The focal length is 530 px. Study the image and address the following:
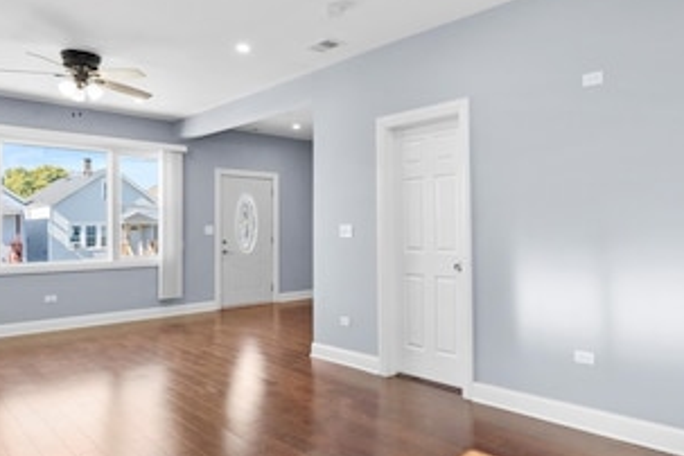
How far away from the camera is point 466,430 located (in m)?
3.25

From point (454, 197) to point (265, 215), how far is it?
5.39 metres

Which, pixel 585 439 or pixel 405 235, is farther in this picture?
pixel 405 235

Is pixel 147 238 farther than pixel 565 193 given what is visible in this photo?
Yes

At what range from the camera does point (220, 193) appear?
8.58 m

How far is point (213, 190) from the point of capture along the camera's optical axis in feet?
27.9

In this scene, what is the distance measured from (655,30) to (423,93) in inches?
70.4

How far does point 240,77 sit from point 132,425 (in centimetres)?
363

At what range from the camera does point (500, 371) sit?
3645 millimetres

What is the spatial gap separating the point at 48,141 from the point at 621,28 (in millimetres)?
6680

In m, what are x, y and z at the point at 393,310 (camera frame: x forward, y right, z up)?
(4.53, 0.49, -0.71)

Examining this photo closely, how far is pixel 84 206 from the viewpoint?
25.2 feet

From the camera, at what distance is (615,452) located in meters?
2.81

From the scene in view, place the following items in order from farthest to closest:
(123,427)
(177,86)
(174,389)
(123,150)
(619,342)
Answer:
(123,150) → (177,86) → (174,389) → (123,427) → (619,342)

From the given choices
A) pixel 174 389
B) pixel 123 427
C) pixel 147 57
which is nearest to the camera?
pixel 123 427

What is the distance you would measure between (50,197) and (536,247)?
637 centimetres

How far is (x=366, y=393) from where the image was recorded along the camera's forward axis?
4.06m

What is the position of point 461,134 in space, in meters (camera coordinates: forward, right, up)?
(3.89, 0.93, 0.70)

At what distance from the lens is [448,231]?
4.18 metres

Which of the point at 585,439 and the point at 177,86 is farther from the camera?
the point at 177,86

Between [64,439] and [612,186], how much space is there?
3.65 meters

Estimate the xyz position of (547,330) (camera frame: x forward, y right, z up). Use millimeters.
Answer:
(3369, 1393, -685)

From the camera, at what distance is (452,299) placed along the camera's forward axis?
4121 mm
